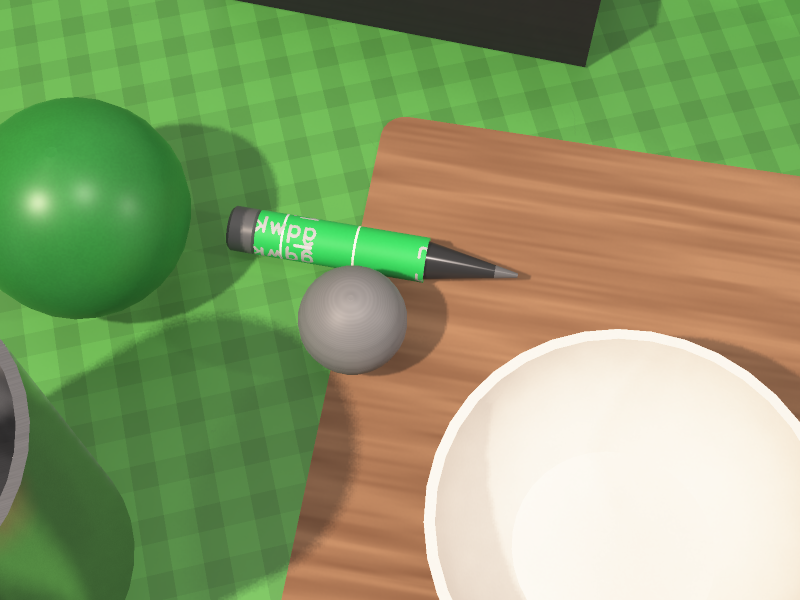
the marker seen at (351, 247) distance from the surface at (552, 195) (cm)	7.3
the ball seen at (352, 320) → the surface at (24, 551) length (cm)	12.2
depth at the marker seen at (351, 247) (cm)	38.9
